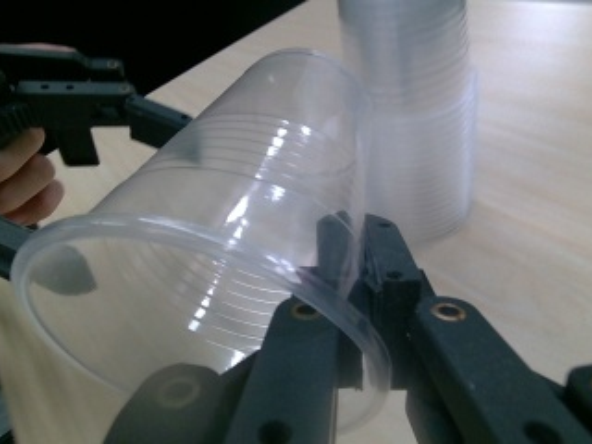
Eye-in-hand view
Prompt: Ranking the spot at column 579, row 141 and the spot at column 541, row 49 by distance from the camera, which comes out farther?
[a] the spot at column 579, row 141 [b] the spot at column 541, row 49
Response: b

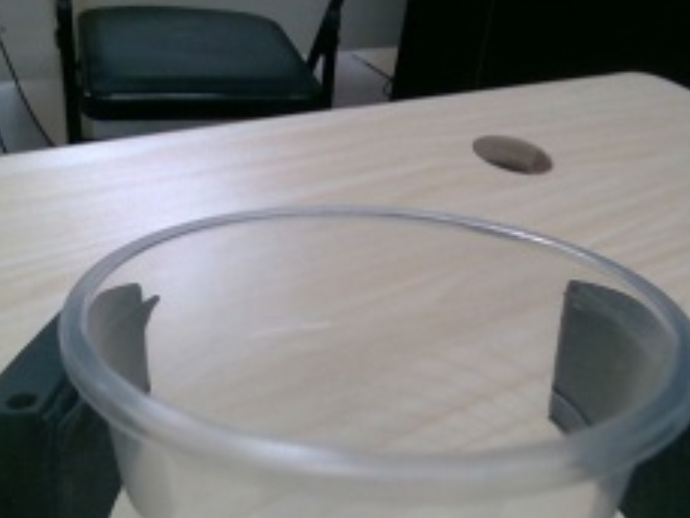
Prompt: Ranking the spot at column 348, row 52 and the spot at column 679, row 161 by distance from the camera, which comes out farther?
[a] the spot at column 348, row 52 [b] the spot at column 679, row 161
Response: a

